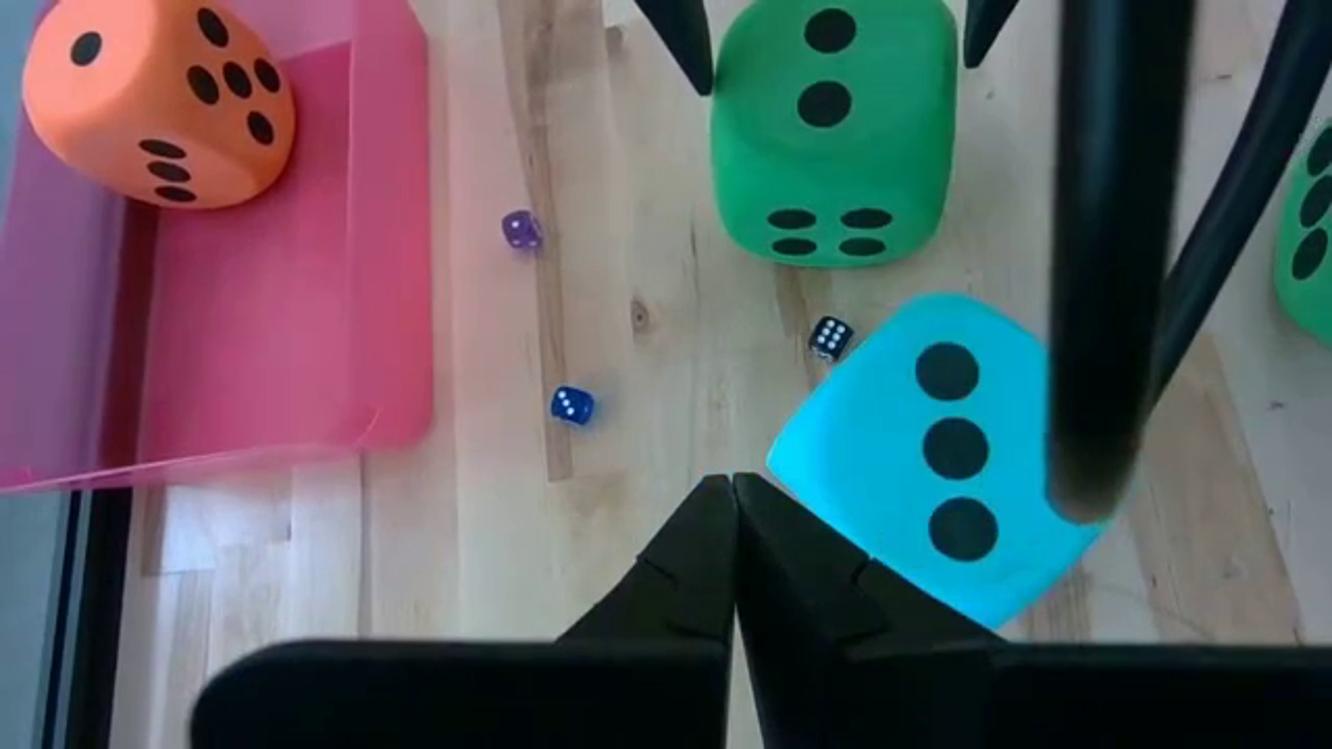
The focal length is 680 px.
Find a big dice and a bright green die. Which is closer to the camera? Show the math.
Big dice: at (908, 448), depth ≈ 18.4 cm
Bright green die: at (835, 96), depth ≈ 21.3 cm
Depths: 18.4 < 21.3
Closer: big dice
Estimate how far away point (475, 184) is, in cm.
33.3
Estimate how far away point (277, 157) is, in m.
0.350
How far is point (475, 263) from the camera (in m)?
0.323
